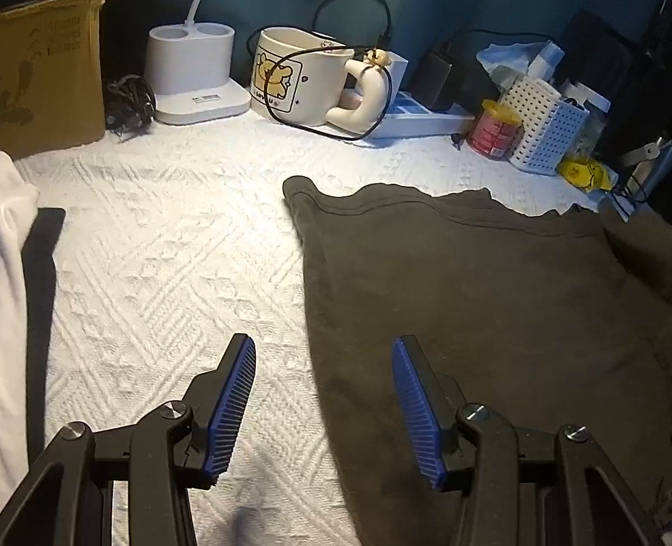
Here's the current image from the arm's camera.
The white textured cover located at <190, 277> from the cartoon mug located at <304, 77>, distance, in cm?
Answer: 21.6 cm
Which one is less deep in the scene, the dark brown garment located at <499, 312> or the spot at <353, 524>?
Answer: the spot at <353, 524>
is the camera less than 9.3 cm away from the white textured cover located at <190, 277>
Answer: no
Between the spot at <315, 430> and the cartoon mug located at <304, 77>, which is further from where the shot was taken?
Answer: the cartoon mug located at <304, 77>
